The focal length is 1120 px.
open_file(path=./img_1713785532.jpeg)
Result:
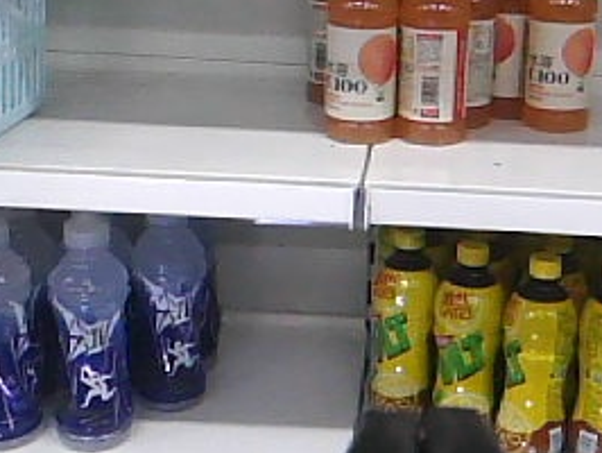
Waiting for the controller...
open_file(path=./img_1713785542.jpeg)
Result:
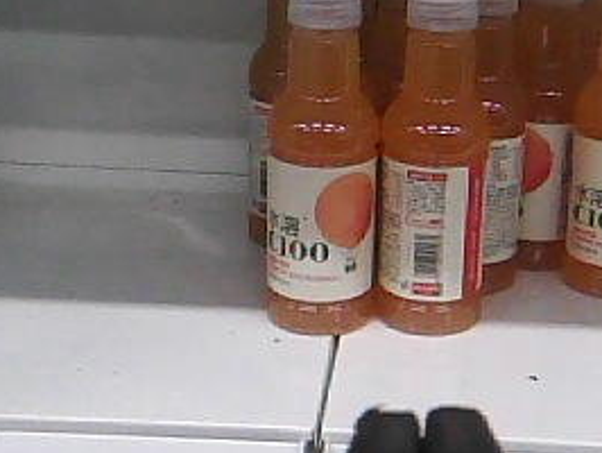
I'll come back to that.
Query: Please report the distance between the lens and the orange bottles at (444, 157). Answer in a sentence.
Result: The camera sees the orange bottles at (444, 157) at a depth of 24.2 inches.
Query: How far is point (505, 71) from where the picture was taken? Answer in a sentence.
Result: The camera is separated from point (505, 71) by 26.0 inches.
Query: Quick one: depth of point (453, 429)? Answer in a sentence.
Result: Point (453, 429) is at a depth of 4.4 inches.
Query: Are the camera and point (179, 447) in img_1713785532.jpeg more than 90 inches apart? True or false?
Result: false
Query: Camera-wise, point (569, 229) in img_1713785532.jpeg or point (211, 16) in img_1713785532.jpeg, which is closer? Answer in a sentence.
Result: The nearer to the camera, of point (569, 229) in img_1713785532.jpeg and point (211, 16) in img_1713785532.jpeg, is point (569, 229) in img_1713785532.jpeg.
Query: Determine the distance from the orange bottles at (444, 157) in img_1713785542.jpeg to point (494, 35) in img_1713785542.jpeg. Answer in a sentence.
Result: distance from the orange bottles at (444, 157) in img_1713785542.jpeg to point (494, 35) in img_1713785542.jpeg is roughly 3.5 inches
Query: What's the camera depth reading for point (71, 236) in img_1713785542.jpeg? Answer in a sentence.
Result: Seen from the camera, point (71, 236) in img_1713785542.jpeg lies at a depth of 31.1 inches.
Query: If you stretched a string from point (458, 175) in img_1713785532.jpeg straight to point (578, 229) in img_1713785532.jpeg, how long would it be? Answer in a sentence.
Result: The vector from point (458, 175) in img_1713785532.jpeg to point (578, 229) in img_1713785532.jpeg has a length of 4.3 inches.
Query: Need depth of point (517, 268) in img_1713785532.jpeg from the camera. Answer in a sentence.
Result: The distance between the camera and point (517, 268) in img_1713785532.jpeg comes out to 40.2 inches.
